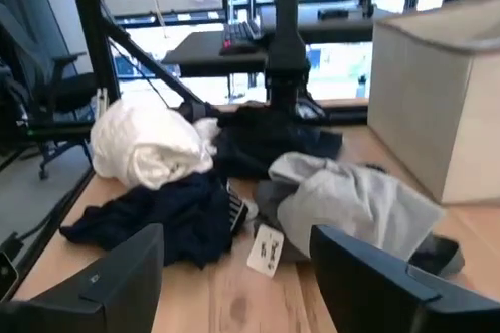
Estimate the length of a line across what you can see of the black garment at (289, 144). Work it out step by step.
Real size: about 23.0 cm
Endpoints: (214, 141), (340, 146)
Size in the image = sqrt((340 - 214)^2 + (146 - 141)^2) = 126 px
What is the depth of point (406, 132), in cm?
49.9
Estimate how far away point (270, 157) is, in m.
0.491
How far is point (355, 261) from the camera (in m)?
0.079
